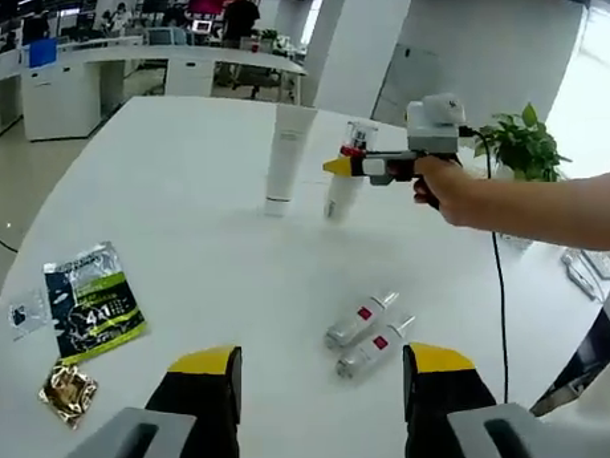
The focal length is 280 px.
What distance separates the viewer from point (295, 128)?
14.81 inches

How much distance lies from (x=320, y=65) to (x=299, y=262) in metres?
2.608

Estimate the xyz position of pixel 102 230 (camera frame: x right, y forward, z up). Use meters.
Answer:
(-0.302, 0.339, -0.004)

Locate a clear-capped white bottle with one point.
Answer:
(341, 191)

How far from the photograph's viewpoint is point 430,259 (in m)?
0.470

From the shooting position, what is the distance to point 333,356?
0.291 meters

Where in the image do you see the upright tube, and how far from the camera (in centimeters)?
(284, 157), 40.0 centimeters

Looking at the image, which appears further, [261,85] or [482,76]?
[261,85]

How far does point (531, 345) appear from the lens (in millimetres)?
340

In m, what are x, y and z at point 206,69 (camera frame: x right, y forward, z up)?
(-0.792, 1.849, 1.238)

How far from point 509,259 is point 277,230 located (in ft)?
1.803

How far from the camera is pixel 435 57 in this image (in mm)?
2504

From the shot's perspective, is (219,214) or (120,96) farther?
(120,96)

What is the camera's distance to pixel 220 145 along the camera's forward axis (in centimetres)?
62.8

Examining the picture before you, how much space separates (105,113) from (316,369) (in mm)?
3117

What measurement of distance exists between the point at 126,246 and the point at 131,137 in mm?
385

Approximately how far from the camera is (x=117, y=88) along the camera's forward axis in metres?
2.330

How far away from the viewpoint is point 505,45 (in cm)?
170.1

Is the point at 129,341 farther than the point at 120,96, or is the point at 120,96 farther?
the point at 120,96
